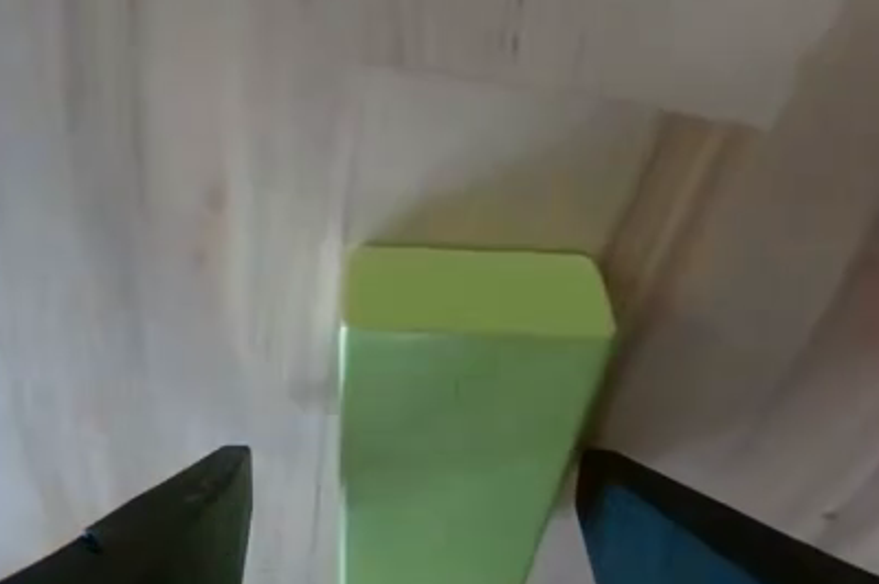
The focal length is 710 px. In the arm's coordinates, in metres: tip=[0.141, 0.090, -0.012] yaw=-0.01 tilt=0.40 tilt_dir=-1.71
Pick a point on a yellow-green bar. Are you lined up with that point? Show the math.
Yellow-green bar: pixel (466, 422)
Spot straight below the gripper: (428, 484)
Offset right in the picture ≈ 0.003 m
Offset up in the picture ≈ 0.026 m
Picture right, in the arm's axes = (cos(yaw), sin(yaw)) = (cos(-0.01), sin(-0.01)) = (1.000, -0.010)
Picture up, in the arm's axes = (-sin(yaw), cos(yaw)) = (0.010, 1.000)
Move = offset right * picture right + offset up * picture up = 0.003 * (1.000, -0.010) + 0.026 * (0.010, 1.000) = (0.003, 0.026) m
New position = tip + move = (0.141, 0.090) + (0.003, 0.026) = (0.144, 0.116) m
Distance to move = sqrt(0.003^2 + 0.026^2) = 0.026 m
Lined up (within 0.02 m)? 0.026 >= 0.02, so no
